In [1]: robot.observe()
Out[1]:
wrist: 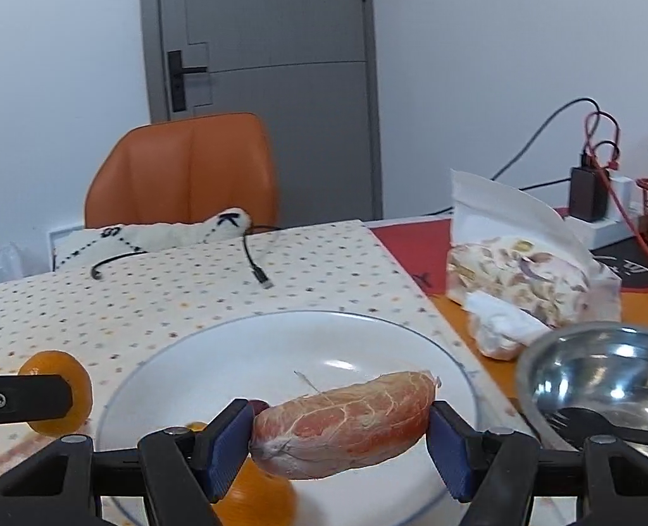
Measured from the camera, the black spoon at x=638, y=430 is 214 mm away.
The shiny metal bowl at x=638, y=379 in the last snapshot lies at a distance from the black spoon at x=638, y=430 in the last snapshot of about 39 mm.
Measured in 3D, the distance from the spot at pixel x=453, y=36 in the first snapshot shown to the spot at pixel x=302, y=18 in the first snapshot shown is 718 mm.
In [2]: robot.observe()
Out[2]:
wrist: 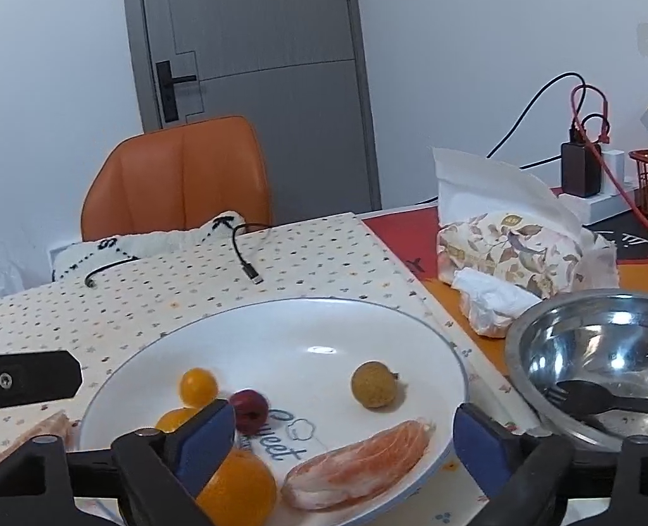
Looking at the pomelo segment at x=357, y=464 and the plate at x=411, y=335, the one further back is the plate.
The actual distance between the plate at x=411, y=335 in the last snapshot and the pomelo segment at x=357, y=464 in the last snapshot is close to 104 mm.
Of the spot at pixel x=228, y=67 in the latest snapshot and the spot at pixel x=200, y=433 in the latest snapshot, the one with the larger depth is the spot at pixel x=228, y=67 in the latest snapshot.
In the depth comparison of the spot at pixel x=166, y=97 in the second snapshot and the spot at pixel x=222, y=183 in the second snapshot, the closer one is the spot at pixel x=222, y=183 in the second snapshot.
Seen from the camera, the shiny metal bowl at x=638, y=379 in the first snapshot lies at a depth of 240 mm.
